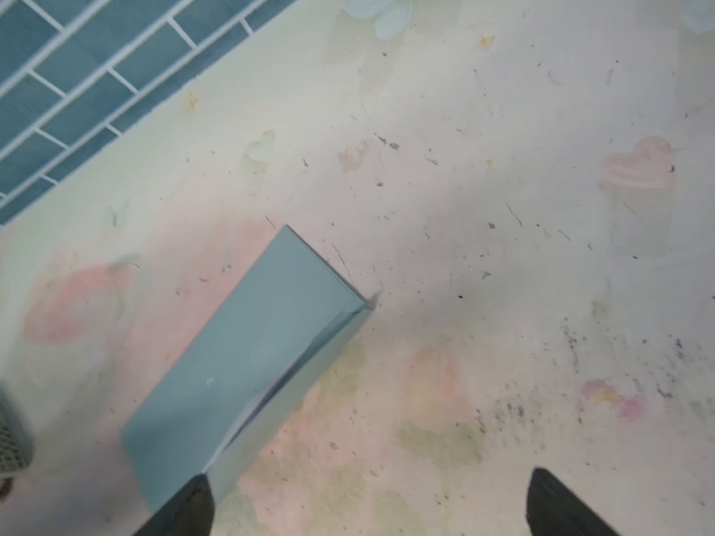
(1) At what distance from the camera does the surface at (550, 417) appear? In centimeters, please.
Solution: 18.6 cm
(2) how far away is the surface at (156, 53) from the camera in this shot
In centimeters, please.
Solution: 42.4 cm
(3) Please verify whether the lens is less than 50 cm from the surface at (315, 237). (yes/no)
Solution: yes
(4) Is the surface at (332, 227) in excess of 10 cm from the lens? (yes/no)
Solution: yes
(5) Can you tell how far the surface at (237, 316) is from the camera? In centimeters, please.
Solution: 29.1 cm
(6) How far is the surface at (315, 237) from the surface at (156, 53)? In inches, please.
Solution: 12.5 in
